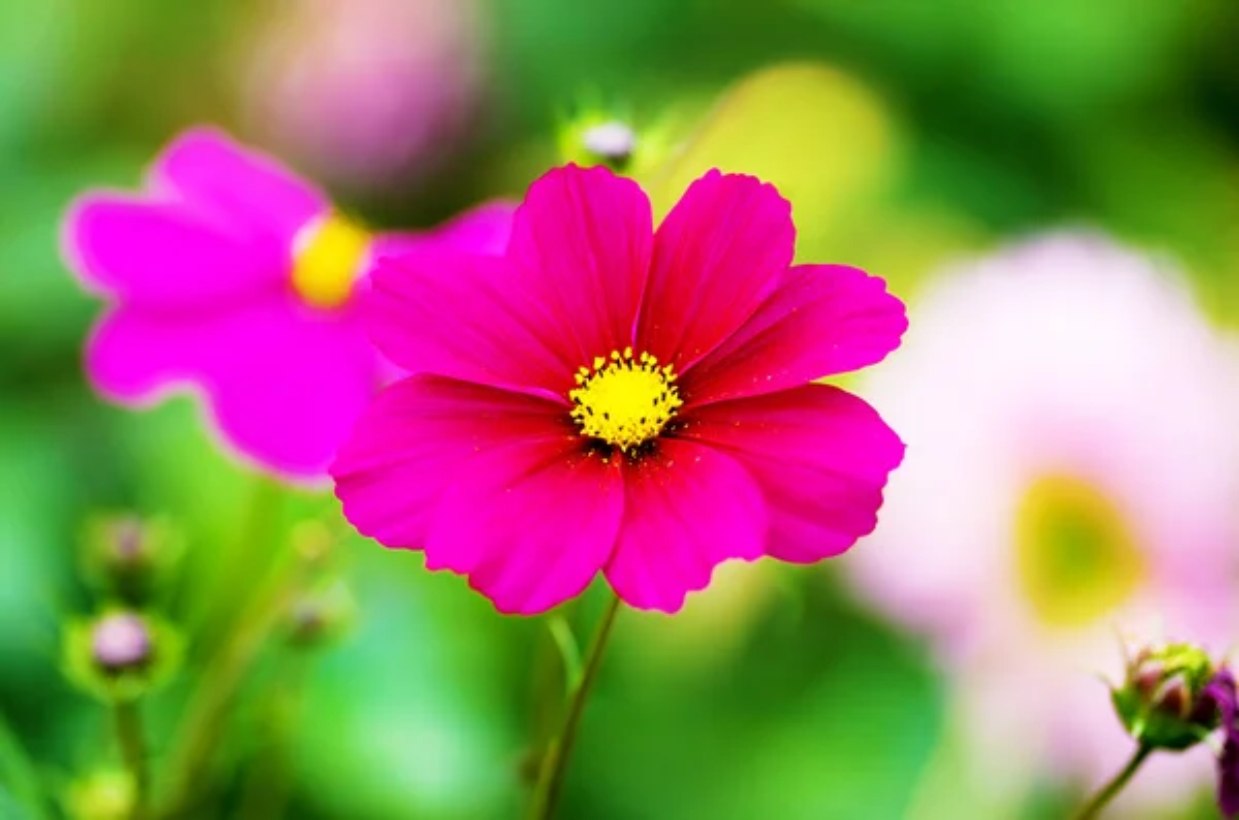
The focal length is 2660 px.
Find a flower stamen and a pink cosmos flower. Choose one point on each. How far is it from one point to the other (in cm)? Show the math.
Flower stamen: pixel (624, 399), depth: about 33.5 cm
Pink cosmos flower: pixel (622, 397), depth: about 33.5 cm
Difference across the image: about 0.0 cm
Depth difference = 33.5 - 33.5 = 0.0 cm
Straight-line distance = sqrt(difference across the image^2 + depth difference^2) = sqrt(0.0^2 + 0.0^2) = 0.0 cm
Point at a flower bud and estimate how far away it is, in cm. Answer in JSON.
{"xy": [120, 653], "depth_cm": 38.8}
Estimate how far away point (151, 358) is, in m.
0.441
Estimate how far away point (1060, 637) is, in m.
0.504
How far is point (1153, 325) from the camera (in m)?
0.504
